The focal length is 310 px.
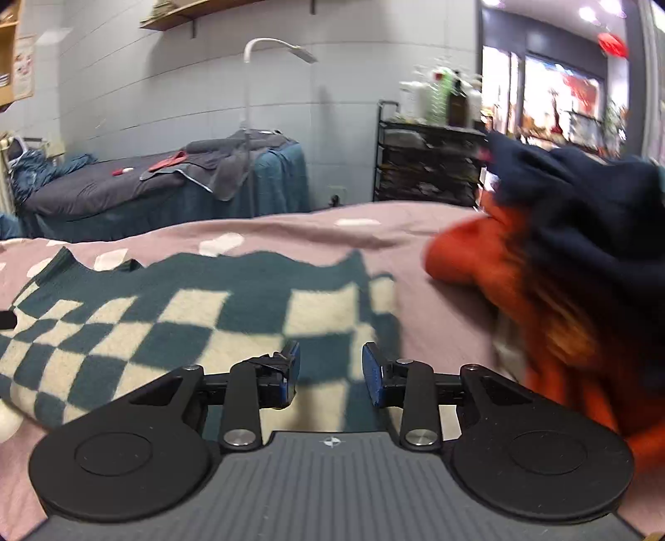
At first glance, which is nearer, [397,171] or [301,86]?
[397,171]

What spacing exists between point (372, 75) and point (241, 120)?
0.667m

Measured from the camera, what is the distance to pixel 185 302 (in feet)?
0.764

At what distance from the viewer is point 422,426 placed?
60 mm

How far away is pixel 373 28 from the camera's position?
1003mm

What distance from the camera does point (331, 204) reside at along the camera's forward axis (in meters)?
1.449

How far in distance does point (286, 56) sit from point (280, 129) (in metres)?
0.360

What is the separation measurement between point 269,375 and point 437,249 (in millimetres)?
158

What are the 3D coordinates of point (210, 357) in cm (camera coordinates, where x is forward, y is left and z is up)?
(18.5, 8.0, -5.4)

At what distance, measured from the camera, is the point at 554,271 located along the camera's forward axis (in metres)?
0.080

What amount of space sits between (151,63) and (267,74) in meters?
0.820

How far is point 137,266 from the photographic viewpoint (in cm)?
35.4

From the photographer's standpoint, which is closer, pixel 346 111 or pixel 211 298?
pixel 211 298

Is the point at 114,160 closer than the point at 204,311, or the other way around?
the point at 204,311

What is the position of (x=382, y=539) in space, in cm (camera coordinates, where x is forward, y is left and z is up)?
(3.3, -0.7, -3.9)

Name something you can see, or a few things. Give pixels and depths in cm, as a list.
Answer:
- white lamp [303, 53]: 96.7 cm
- black shelf cart [428, 162]: 83.8 cm
- dark massage bed [166, 187]: 78.9 cm

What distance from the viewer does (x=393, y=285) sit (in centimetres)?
24.4

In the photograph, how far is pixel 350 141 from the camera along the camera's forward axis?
1.291m
